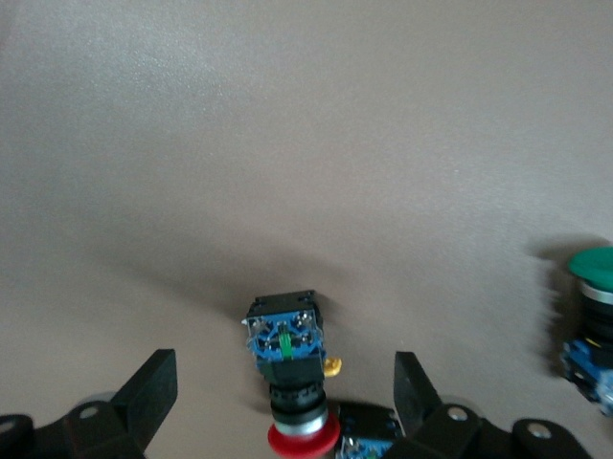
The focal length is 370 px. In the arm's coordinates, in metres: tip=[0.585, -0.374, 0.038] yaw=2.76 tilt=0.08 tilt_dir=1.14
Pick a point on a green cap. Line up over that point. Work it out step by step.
Green cap: at (592, 269)
Where the gripper would land: (288, 356)
Error right in the picture ≈ 0.145 m
Error up in the picture ≈ 0.041 m
Picture right, in the arm's axes = (cos(yaw), sin(yaw)) = (cos(2.76), sin(2.76)) = (-0.928, 0.372)
Picture up, in the arm's axes = (-sin(yaw), cos(yaw)) = (-0.372, -0.928)
Move = error right × picture right + error up × picture up = 0.145 × (-0.928, 0.372) + 0.041 × (-0.372, -0.928) = (-0.150, 0.016) m
New position = tip + move = (0.585, -0.374) + (-0.150, 0.016) = (0.435, -0.358) m
Distance to move = √((-0.150)² + 0.016²) = 0.151 m
Already lined up (within 0.02 m)? 0.151 ≥ 0.02, so no
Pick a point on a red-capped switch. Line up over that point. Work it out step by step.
Red-capped switch: at (287, 369)
Where the gripper would land: (288, 356)
Error right in the picture ≈ -0.001 m
Error up in the picture ≈ -0.007 m
Picture right, in the arm's axes = (cos(yaw), sin(yaw)) = (cos(2.76), sin(2.76)) = (-0.928, 0.372)
Picture up, in the arm's axes = (-sin(yaw), cos(yaw)) = (-0.372, -0.928)
Move = error right × picture right + error up × picture up = -0.001 × (-0.928, 0.372) + (-0.007) × (-0.372, -0.928) = (0.004, 0.006) m
New position = tip + move = (0.585, -0.374) + (0.004, 0.006) = (0.589, -0.368) m
Distance to move = √(0.004² + 0.006²) = 0.007 m
Already lined up (within 0.02 m)? 0.007 < 0.02, so yes
